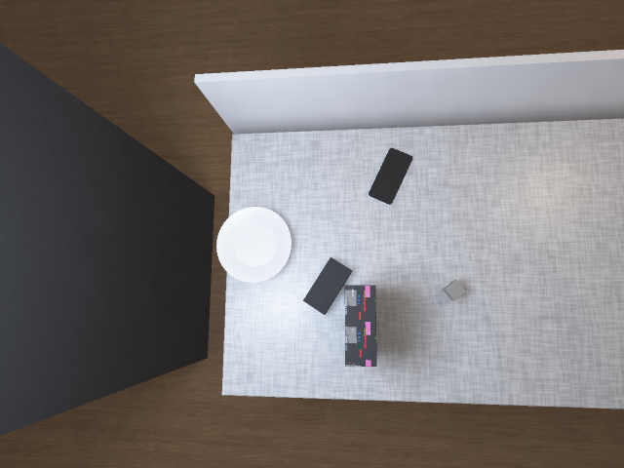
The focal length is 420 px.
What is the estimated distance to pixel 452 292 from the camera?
102.8 centimetres

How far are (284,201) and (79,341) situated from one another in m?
0.62

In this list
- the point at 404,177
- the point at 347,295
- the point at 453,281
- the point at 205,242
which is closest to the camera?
the point at 347,295

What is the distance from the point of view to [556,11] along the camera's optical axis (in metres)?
1.91

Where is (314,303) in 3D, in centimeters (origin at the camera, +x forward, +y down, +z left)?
(107.5, 18.0, -0.6)

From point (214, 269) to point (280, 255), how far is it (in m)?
0.88

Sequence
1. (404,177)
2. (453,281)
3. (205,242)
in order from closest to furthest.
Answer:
(453,281)
(404,177)
(205,242)

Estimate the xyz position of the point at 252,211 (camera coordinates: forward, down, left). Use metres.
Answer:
(1.139, -0.063, 0.164)

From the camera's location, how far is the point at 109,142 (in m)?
1.15

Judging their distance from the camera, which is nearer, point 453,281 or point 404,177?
point 453,281

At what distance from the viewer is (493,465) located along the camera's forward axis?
1.65 meters

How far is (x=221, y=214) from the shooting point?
1948mm

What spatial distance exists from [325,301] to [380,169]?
15.16 inches

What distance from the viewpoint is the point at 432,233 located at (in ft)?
3.58

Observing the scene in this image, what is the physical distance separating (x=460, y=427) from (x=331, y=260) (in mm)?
1083

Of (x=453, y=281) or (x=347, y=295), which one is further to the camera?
(x=453, y=281)

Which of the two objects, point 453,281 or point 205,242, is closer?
point 453,281

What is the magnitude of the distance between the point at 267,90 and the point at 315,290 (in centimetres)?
50.9

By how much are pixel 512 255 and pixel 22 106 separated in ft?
3.81

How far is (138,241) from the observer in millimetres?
1290

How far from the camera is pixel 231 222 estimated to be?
114.3cm

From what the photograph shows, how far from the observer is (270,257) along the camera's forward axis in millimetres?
1129

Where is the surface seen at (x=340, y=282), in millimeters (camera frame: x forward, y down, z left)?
(1076, 124, -74)
